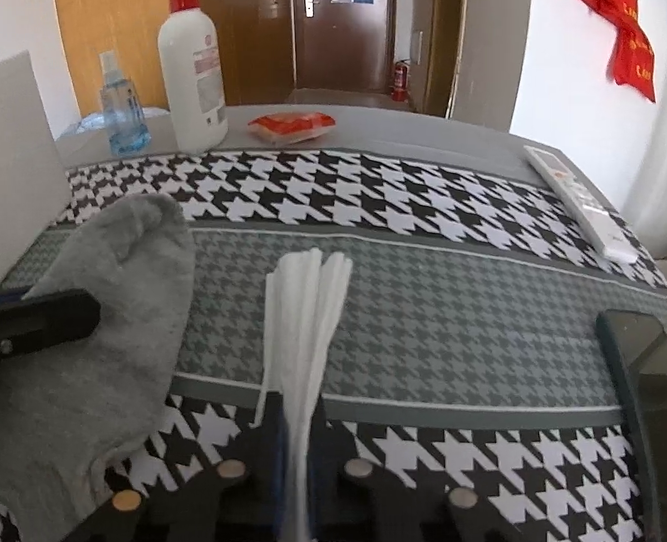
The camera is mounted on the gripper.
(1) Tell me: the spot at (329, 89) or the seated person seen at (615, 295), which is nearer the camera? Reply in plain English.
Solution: I can't answer that: there isn't a seated person in the photo.
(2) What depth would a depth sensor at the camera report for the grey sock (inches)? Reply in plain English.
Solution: I'd say 4.2 in.
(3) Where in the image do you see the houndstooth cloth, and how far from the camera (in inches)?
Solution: (403, 291), 7.0 in
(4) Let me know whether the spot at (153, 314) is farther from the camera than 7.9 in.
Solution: no
